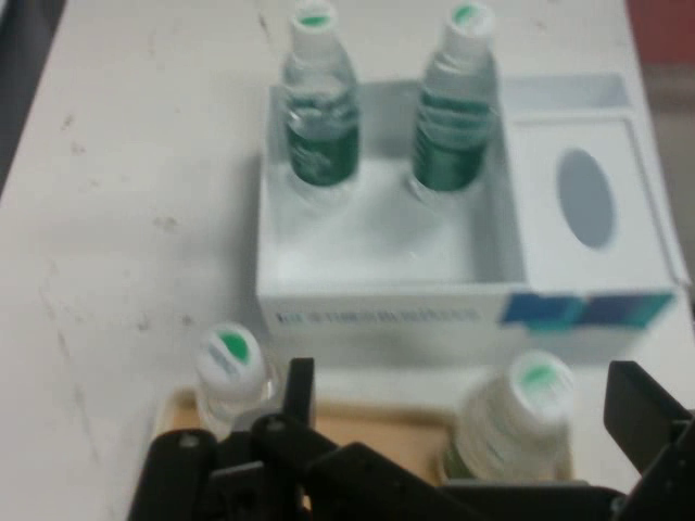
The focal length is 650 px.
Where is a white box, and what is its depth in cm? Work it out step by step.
Position in the image: (560, 243)
Opposite edges: (259, 216), (655, 202)
Size in the image = sqrt((655 - 259)**2 + (216 - 202)**2) = 396 px
Physical size ~ 28.7 cm
Distance = focal length * physical size / size in the image = 650 * 28.7 / 396 = 47.1 cm
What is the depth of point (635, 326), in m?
0.486
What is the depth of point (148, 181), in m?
0.594
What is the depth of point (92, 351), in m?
0.521
